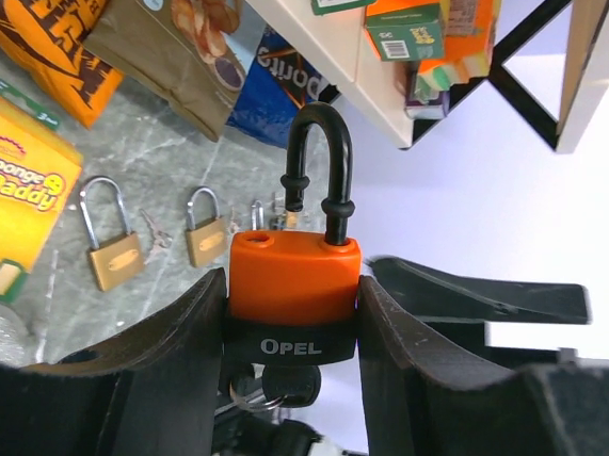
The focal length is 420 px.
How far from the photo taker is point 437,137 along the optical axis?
871 millimetres

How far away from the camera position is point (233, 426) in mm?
670

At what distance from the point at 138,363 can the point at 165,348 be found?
0.012 meters

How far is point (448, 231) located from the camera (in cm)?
84.6

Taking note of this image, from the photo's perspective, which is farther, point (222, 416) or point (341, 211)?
point (222, 416)

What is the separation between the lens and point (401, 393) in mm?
69

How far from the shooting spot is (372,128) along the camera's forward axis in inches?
37.04

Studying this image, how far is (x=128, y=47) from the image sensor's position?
0.367 meters

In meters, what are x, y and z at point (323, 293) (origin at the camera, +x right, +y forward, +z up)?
(0.006, 0.130, -0.020)

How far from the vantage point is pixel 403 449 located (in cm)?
6.9

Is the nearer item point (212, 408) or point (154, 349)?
point (154, 349)

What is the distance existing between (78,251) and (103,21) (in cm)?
21.3

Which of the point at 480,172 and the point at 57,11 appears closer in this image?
the point at 57,11

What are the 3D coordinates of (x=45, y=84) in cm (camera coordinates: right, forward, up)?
(-20.6, 33.3, 11.4)

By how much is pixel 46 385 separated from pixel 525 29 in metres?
0.647

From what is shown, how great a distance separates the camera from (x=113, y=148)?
17.08 inches

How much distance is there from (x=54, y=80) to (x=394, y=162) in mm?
702
